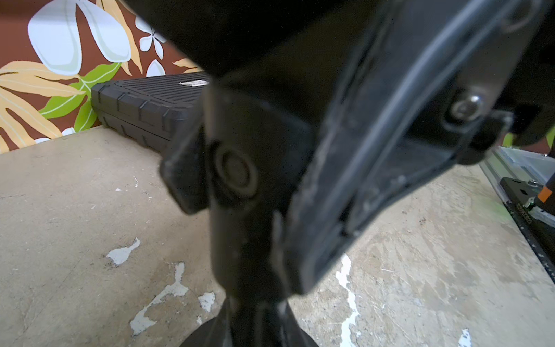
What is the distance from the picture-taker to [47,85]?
39.4 centimetres

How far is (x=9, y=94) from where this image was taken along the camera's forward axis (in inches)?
13.75

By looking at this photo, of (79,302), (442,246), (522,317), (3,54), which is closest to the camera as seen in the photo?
(79,302)

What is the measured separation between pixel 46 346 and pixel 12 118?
1.382 feet

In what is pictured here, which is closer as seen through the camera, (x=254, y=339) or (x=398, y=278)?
(x=254, y=339)

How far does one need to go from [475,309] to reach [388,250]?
0.075 meters

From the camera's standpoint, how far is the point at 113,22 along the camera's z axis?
0.476 m

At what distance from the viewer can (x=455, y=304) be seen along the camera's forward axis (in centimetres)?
21.2

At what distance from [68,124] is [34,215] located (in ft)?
0.976

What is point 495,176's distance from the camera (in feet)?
1.424

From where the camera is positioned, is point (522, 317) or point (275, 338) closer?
point (275, 338)

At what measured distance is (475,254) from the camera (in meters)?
0.267

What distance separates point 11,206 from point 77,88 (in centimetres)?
29.9

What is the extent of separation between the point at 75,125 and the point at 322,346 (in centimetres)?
57.7

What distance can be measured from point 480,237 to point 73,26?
71.7 cm

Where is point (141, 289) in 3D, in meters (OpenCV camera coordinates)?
(-0.114, 0.091, 0.180)

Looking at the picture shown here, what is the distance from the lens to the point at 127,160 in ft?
1.141

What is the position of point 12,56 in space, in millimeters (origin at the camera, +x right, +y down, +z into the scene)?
(-433, -179, 344)

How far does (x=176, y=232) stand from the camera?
0.777 ft

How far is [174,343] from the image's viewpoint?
0.152 meters

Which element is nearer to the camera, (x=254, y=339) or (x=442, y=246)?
(x=254, y=339)

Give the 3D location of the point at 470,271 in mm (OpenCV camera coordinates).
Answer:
(192, 93, 245)

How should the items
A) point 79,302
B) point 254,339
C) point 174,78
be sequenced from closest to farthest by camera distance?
point 254,339 < point 79,302 < point 174,78
